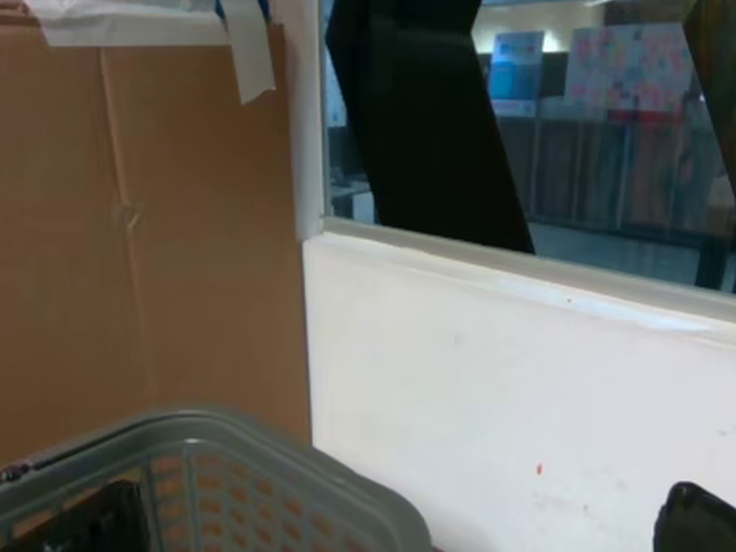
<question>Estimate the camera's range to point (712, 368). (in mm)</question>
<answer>496 mm.</answer>
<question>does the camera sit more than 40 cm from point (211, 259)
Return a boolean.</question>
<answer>True</answer>
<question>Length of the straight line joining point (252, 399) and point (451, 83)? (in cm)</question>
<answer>44 cm.</answer>
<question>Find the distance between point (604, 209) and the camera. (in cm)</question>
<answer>56 cm.</answer>
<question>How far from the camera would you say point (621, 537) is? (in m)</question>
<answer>0.58 m.</answer>
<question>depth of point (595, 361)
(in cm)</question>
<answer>57 cm.</answer>
